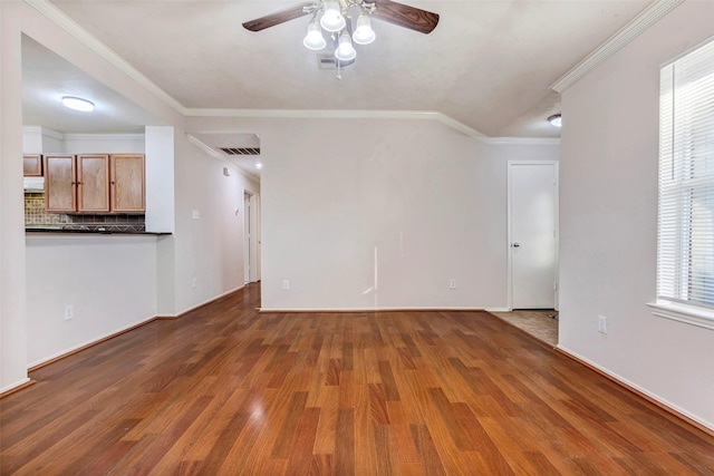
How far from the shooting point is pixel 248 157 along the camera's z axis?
5141 millimetres

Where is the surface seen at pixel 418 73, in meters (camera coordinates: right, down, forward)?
(0.60, -1.61, 2.87)

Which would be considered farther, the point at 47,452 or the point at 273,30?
the point at 273,30

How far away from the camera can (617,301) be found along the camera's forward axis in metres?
2.10

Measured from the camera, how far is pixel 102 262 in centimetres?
288

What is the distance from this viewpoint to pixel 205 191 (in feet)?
14.5

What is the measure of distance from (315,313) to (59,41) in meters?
3.42

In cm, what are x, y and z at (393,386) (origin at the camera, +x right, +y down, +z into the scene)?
(24, 99, 197)

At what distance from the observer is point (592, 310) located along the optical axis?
2322 mm

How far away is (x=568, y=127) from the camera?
2605mm

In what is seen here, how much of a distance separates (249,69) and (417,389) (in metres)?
3.11

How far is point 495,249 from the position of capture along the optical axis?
4.09 metres

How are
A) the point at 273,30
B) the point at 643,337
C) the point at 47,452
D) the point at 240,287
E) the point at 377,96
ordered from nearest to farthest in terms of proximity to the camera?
the point at 47,452
the point at 643,337
the point at 273,30
the point at 377,96
the point at 240,287

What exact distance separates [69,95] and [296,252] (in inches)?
111

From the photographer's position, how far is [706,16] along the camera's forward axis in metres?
1.58

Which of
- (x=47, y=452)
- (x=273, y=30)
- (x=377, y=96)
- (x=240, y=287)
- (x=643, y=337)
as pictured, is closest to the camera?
(x=47, y=452)

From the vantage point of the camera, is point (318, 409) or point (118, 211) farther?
point (118, 211)

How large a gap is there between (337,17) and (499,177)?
328cm

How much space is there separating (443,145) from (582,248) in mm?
2177

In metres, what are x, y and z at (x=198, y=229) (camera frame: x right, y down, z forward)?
(-2.26, -0.13, 4.19)

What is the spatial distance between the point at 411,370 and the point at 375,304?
5.82 feet

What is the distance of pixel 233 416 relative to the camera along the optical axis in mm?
1651
